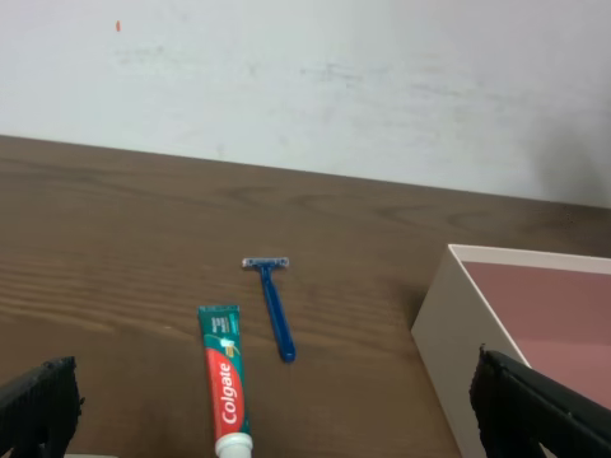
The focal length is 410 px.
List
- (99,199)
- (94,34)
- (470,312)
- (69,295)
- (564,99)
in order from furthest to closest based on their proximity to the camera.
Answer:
(564,99), (94,34), (99,199), (69,295), (470,312)

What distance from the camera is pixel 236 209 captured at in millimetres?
497

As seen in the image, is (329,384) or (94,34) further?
(94,34)

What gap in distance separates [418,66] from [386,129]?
90 millimetres

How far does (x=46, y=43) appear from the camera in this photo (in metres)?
0.51

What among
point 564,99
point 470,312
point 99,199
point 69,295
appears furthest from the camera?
point 564,99

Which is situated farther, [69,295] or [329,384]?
[69,295]

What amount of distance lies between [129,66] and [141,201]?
19.6 centimetres

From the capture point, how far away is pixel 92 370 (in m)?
0.27

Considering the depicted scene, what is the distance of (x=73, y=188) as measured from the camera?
18.66 inches

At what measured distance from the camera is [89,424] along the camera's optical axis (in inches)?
9.48

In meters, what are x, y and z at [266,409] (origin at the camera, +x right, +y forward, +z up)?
(-0.026, 0.274, -0.121)

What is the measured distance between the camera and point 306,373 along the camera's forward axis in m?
0.30

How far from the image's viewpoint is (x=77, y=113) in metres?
0.56

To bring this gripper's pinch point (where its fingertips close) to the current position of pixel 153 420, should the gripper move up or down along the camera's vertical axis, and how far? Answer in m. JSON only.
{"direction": "down", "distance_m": 0.087}

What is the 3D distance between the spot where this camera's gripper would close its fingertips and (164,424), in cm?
19.6

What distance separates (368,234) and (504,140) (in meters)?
0.28

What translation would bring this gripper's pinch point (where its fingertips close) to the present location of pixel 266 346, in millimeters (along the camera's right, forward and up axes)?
(-21, 227, -58)

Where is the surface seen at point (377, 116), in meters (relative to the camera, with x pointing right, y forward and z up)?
(0.099, 0.589, 0.157)

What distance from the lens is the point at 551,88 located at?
0.58m

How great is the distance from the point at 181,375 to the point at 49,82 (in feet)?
1.55

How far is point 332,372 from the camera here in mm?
311

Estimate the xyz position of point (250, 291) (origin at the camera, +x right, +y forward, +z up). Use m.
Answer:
(-0.051, 0.373, -0.057)

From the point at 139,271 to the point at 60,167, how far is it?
0.25 meters

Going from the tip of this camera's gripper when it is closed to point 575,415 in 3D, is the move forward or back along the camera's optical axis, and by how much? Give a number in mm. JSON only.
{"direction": "back", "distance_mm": 31}

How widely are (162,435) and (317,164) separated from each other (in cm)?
45.2

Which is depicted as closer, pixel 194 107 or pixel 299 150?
pixel 194 107
